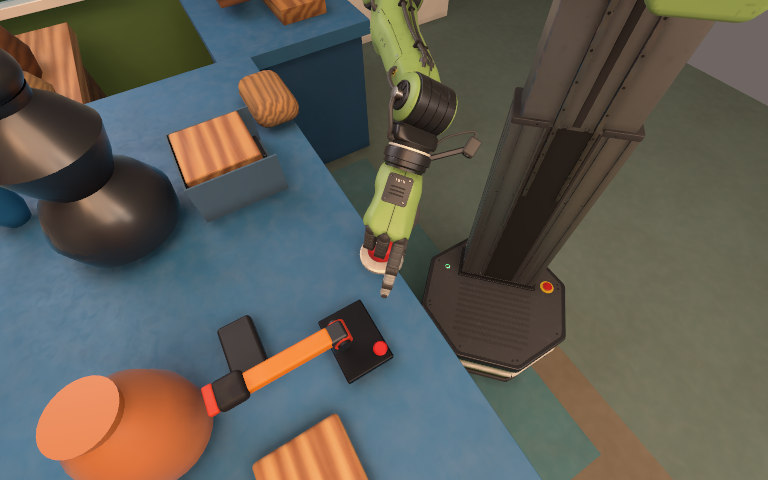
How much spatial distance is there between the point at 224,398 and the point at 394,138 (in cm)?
47.6

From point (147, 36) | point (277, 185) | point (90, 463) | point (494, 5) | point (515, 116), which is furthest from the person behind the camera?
point (494, 5)

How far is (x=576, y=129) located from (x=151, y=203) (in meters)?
0.934

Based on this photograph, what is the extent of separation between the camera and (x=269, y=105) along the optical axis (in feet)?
3.400

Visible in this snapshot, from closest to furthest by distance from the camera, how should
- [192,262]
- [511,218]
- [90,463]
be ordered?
[90,463] → [192,262] → [511,218]

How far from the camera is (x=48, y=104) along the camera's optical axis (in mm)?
623

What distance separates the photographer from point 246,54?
4.340 ft

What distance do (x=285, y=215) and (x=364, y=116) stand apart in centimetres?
119.9

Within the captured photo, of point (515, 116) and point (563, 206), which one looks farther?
point (563, 206)

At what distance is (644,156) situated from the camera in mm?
2022

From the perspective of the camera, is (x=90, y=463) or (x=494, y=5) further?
(x=494, y=5)

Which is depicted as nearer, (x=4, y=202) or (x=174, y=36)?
(x=4, y=202)

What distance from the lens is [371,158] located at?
2.065m

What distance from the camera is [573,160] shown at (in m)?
0.815

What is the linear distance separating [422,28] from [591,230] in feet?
6.802

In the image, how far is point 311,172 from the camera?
99.2cm

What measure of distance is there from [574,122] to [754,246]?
1.673 m

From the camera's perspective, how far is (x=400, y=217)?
46.5 cm

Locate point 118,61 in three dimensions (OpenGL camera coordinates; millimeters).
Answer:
(-1578, 1061, -2131)

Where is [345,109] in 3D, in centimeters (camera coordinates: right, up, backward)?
(-19.7, 66.9, -183.8)

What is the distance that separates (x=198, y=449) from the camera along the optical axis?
60.2 cm

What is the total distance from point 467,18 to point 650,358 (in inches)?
107.40

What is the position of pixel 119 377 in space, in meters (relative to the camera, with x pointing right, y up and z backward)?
(-0.389, -0.202, -0.528)
